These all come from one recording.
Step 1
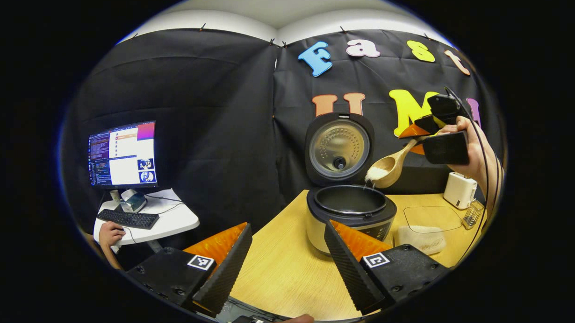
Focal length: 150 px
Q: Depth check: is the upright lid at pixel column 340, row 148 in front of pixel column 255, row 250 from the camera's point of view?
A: no
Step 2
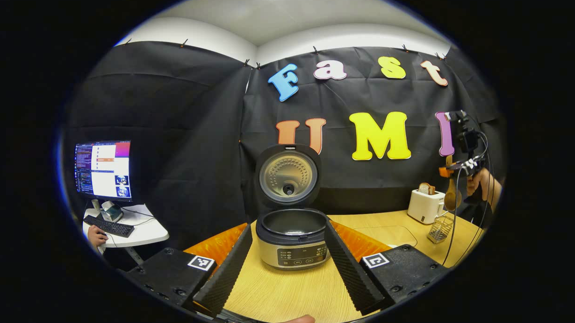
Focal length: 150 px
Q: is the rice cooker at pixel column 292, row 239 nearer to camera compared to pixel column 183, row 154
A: yes
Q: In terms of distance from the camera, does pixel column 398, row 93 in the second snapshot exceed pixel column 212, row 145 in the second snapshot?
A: no
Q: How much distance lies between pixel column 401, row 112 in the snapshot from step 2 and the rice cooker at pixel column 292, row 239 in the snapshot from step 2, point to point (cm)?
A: 80.6 cm
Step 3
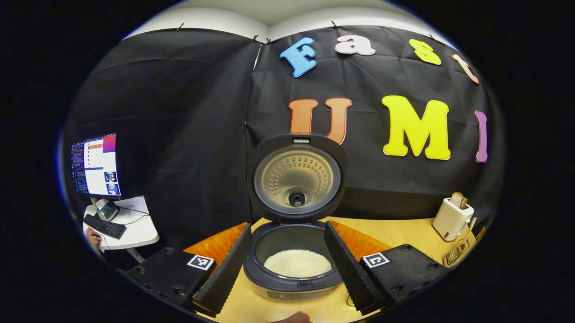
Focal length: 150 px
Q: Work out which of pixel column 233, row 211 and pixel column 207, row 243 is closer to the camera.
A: pixel column 207, row 243
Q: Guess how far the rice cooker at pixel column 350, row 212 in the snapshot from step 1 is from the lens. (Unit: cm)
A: 26.0 cm
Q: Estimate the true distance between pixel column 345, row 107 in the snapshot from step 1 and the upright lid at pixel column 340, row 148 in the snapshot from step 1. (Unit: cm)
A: 45.1 cm
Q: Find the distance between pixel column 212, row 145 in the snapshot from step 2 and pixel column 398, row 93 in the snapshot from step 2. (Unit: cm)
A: 117.8 cm
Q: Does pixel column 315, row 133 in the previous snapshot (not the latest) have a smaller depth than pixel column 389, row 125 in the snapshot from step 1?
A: no
